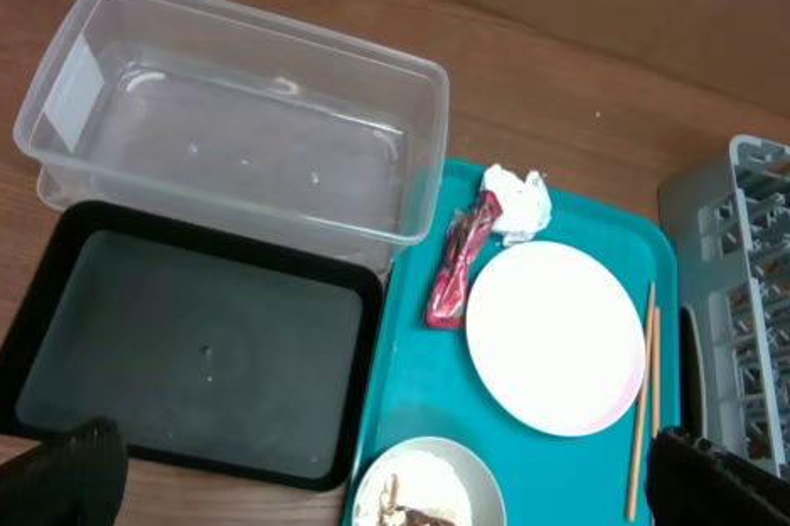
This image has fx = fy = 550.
(1) Would rotating the camera to the right push the black tray at (194, 329) further from the centre of view?
Solution: Yes.
(2) Which direction, left or right, do you sweep the red wrapper to get it farther from the gripper, as the camera sees it?
Solution: Right.
